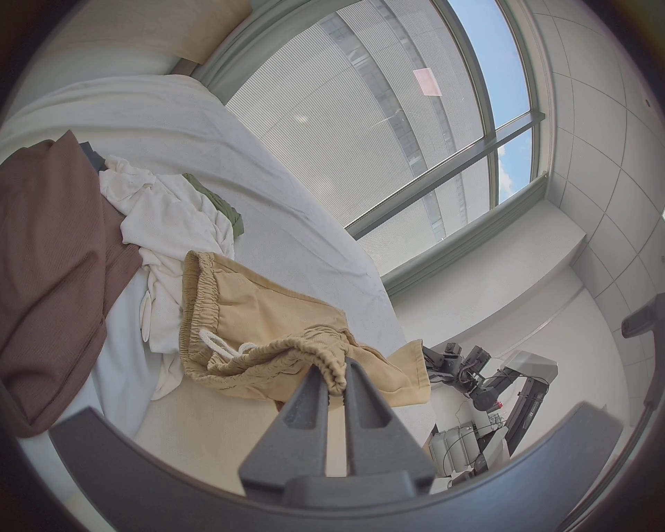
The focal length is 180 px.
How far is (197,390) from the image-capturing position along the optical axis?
15.7 centimetres

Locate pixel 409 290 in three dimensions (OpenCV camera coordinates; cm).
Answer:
(96.1, 29.4, 211.2)

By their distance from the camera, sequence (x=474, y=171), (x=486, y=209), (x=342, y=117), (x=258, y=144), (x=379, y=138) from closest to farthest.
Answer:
(x=258, y=144)
(x=342, y=117)
(x=379, y=138)
(x=474, y=171)
(x=486, y=209)

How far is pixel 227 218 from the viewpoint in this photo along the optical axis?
30.7cm

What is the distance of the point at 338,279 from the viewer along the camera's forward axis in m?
0.717

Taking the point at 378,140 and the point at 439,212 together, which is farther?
the point at 439,212

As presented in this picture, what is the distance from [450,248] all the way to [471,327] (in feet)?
2.935

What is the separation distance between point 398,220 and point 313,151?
3.030ft

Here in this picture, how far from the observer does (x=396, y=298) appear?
2164 millimetres

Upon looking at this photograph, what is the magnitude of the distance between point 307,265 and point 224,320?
0.378 m

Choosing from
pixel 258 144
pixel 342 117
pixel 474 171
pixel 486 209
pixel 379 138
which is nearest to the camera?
pixel 258 144

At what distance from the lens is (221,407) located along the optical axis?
0.546ft

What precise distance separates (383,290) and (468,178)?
1323 mm

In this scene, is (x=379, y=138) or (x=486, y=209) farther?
(x=486, y=209)

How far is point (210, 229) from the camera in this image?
0.820ft

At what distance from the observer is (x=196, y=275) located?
18.9 cm

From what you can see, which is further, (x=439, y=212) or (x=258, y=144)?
(x=439, y=212)

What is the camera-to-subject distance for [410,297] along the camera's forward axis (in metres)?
2.086

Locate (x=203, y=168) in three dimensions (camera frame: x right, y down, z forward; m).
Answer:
(-0.315, -0.240, 0.345)

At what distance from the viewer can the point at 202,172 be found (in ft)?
1.099

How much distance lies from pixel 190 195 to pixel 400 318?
7.317 ft

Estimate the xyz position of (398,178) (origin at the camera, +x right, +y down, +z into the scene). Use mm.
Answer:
(547, -725, 1339)

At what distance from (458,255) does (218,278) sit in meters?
2.306
